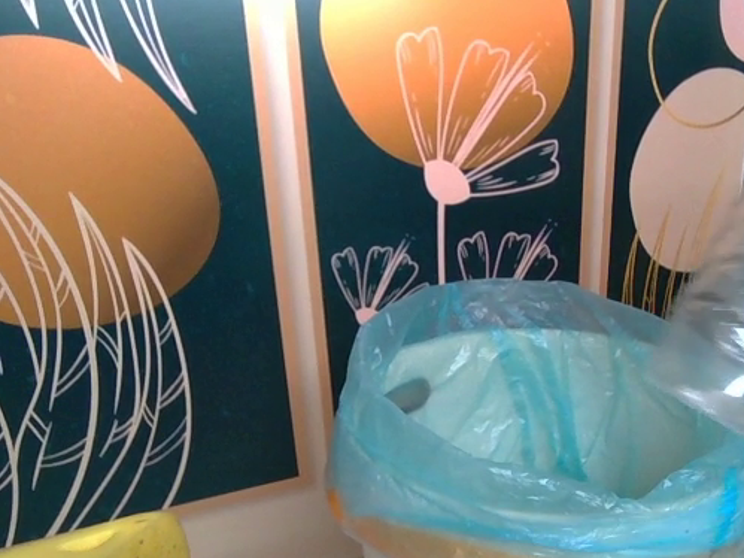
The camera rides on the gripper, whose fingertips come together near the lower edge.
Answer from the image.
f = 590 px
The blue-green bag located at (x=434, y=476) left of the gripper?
yep
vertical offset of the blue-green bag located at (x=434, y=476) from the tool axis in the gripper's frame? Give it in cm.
It's 11 centimeters down in the gripper's frame.
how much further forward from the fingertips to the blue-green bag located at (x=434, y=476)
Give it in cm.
About 15 centimeters, forward only.
